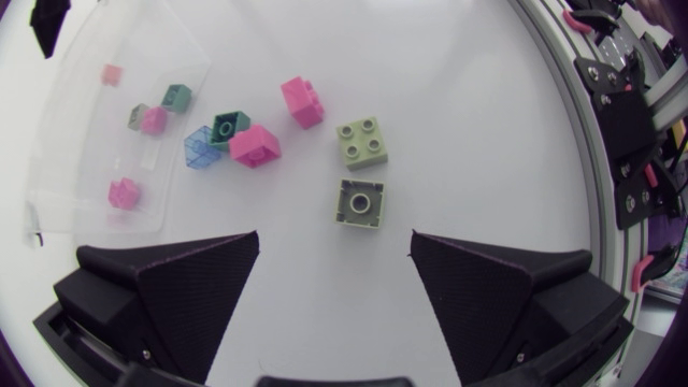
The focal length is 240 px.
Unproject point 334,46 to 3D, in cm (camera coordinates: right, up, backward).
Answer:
(0.1, 13.1, -22.4)

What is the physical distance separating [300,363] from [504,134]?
0.260 meters

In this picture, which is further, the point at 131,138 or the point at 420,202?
the point at 131,138

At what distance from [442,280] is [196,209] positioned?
9.06 inches

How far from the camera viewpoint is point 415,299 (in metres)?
0.157

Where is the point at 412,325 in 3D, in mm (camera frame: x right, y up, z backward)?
(59, -113, -152)

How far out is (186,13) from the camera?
0.344 m

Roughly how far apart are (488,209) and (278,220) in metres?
0.168

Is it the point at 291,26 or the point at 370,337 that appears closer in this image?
the point at 370,337

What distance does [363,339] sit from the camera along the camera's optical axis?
0.517 ft

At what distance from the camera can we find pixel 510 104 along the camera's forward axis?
0.170 m

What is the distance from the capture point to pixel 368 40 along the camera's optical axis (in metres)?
0.217

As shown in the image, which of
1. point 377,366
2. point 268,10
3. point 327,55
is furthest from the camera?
point 268,10

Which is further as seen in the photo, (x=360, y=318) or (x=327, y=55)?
(x=327, y=55)

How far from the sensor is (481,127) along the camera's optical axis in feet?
0.566

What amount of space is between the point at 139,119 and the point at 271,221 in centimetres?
25.5

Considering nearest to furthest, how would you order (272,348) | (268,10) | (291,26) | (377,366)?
(377,366) → (272,348) → (291,26) → (268,10)

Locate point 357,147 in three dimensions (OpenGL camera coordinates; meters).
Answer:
(0.017, 0.019, -0.170)

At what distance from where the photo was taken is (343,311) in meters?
0.167

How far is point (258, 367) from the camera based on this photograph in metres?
0.168

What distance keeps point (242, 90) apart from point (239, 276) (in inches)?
8.28

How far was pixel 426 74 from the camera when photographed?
0.194 meters

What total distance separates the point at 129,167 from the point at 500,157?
17.47 inches
